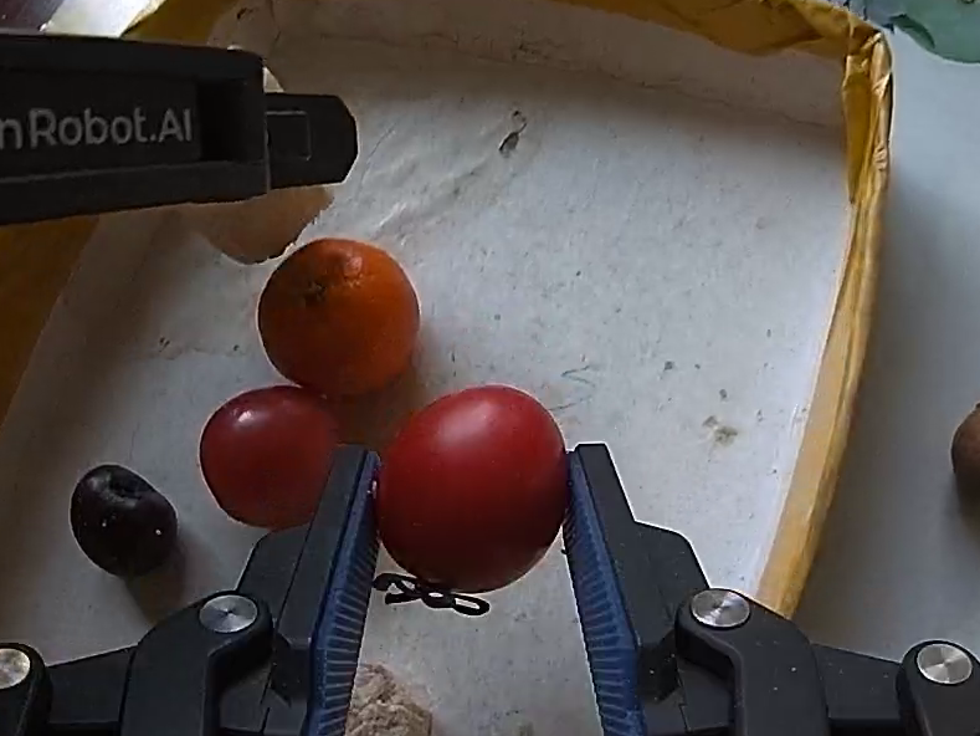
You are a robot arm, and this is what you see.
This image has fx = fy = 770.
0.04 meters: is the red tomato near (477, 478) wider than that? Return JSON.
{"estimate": false}
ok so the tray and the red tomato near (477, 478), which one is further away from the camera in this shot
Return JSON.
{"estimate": "tray"}
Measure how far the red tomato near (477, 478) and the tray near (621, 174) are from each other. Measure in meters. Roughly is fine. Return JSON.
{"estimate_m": 0.10}
